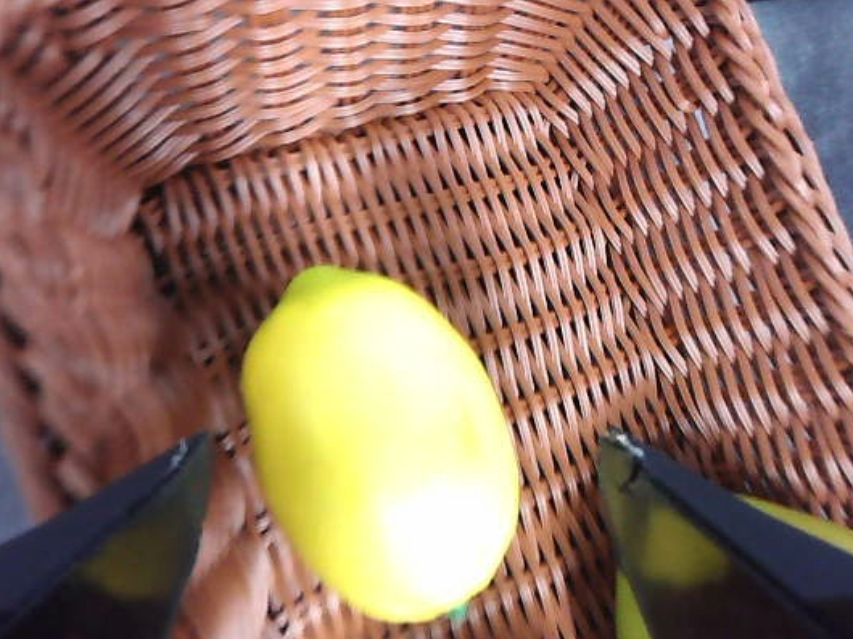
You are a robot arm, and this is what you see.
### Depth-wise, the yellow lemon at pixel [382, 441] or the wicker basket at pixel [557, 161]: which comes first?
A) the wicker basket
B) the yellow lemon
B)

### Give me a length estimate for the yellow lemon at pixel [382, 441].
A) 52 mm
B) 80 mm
B)

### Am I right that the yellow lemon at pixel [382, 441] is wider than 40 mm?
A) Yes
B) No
A)

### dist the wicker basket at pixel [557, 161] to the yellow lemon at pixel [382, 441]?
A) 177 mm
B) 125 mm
B)

